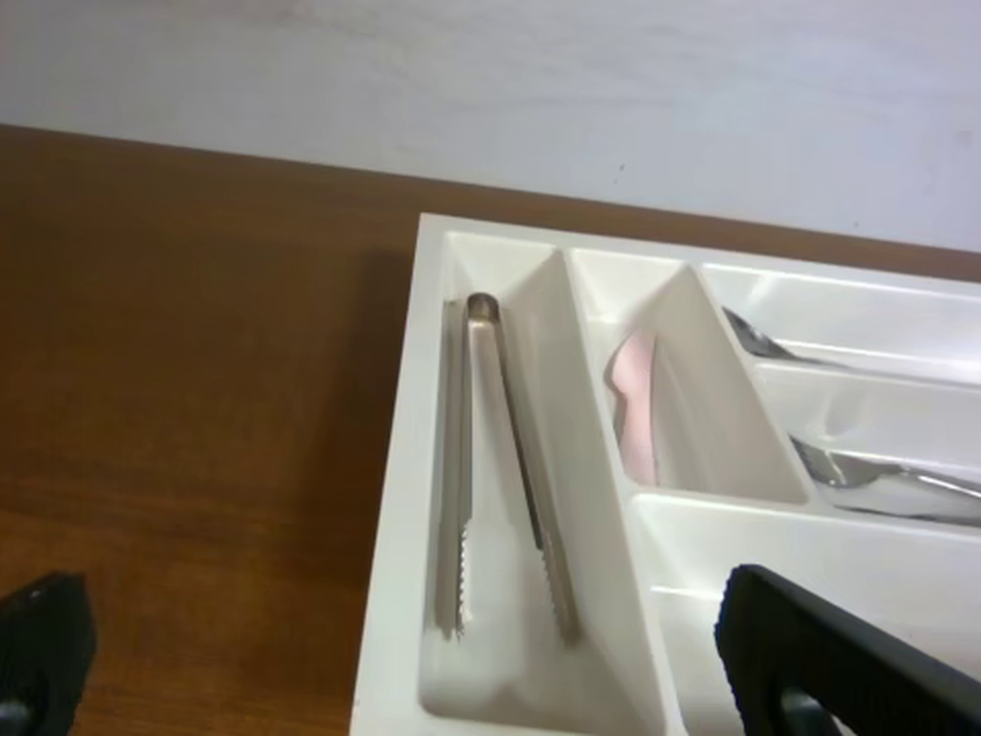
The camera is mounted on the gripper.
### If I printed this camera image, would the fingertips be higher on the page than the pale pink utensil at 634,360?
No.

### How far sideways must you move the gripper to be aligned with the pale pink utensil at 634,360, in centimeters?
Right: 13.4 cm.

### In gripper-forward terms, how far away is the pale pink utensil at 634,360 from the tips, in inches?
11.4 in.

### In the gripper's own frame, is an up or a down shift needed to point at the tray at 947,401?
Down.

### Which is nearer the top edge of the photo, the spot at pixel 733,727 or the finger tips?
The finger tips.

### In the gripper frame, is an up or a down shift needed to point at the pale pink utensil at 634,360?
Down.

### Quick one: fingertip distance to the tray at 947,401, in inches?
14.3 in.

